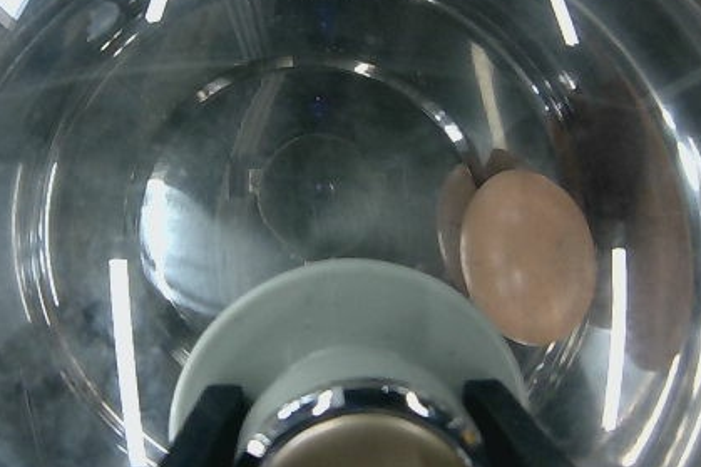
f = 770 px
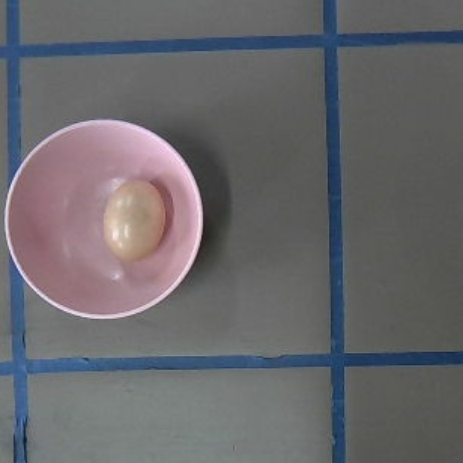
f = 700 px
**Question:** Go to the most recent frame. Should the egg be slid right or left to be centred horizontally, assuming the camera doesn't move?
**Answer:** right

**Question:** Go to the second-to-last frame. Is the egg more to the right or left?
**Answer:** right

